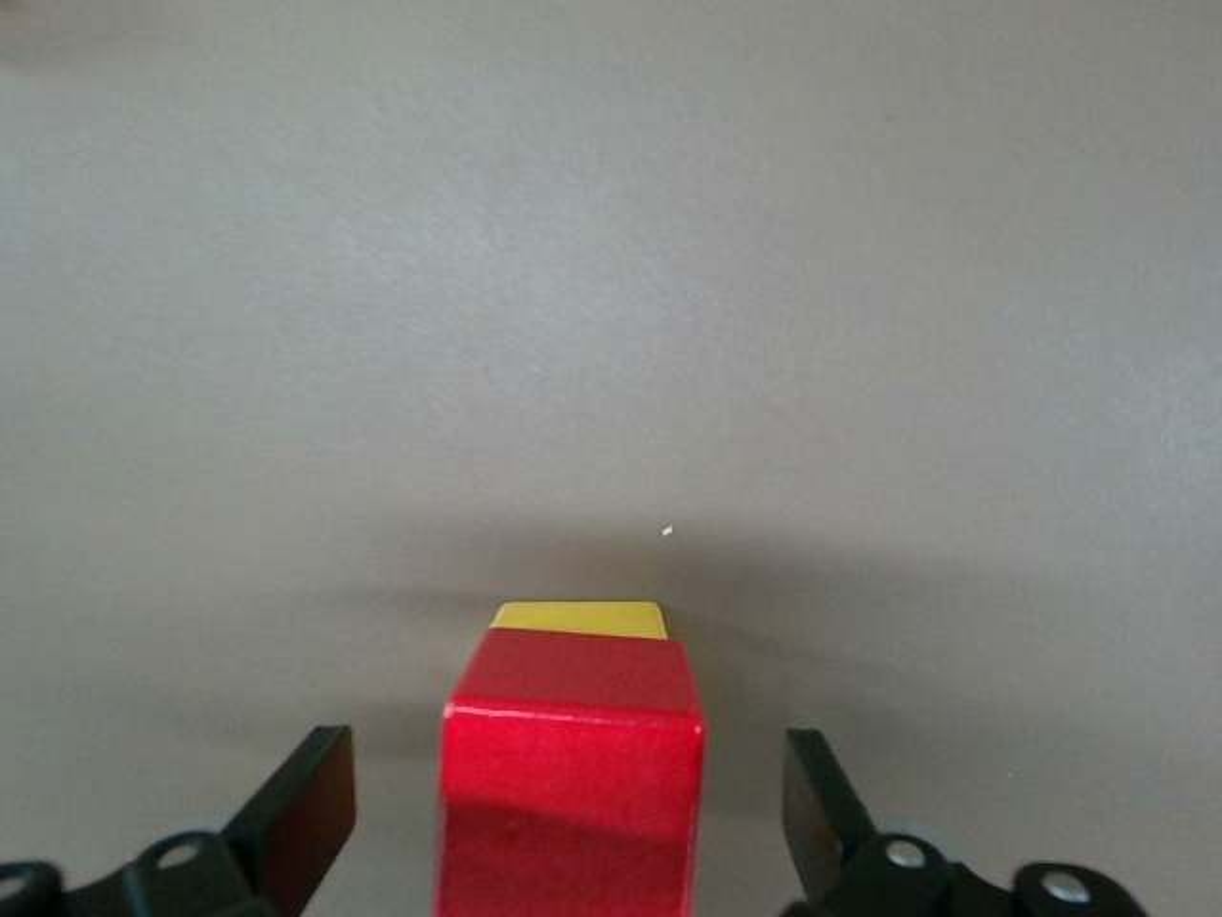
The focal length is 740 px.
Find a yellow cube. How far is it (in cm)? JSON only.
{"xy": [577, 619], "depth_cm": 21.4}
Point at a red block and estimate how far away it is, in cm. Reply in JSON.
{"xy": [575, 774], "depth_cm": 14.4}
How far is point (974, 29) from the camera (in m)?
0.223
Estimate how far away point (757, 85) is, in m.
0.223
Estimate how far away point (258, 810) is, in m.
0.117
